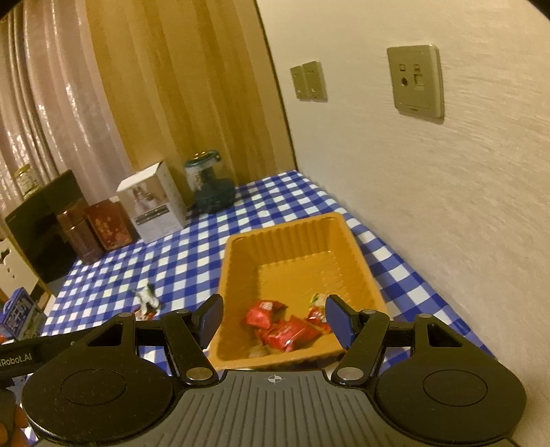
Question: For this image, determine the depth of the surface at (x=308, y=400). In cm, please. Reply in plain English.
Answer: Measured from the camera, the surface at (x=308, y=400) is 4.9 centimeters away.

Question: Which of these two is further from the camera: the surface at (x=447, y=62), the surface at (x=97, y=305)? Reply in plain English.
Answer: Comparing the surface at (x=97, y=305) and the surface at (x=447, y=62), the more distant object is the surface at (x=97, y=305).

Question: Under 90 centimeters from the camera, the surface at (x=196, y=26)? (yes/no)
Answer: Yes.

